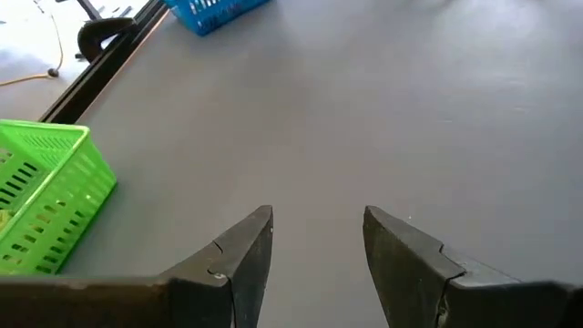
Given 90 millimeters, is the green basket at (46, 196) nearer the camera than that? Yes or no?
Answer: No
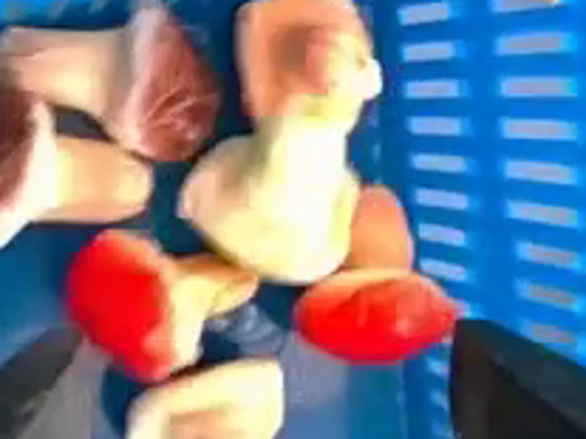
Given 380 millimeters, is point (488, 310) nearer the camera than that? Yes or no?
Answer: Yes
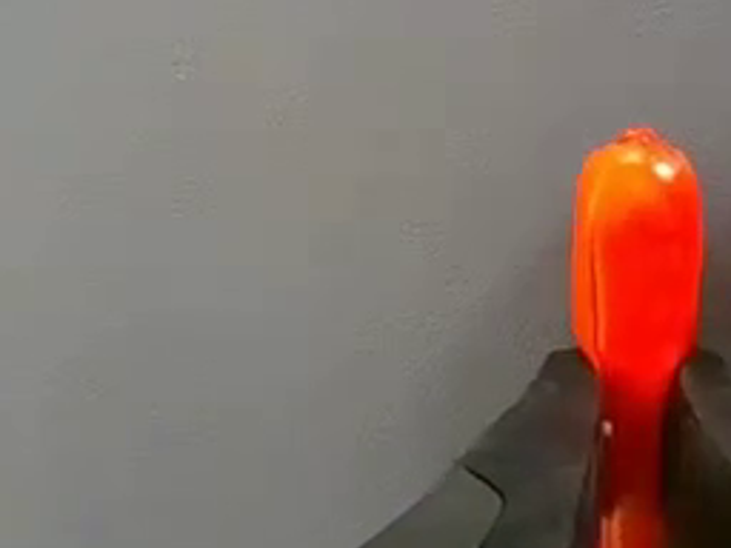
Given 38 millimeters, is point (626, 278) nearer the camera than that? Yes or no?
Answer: No
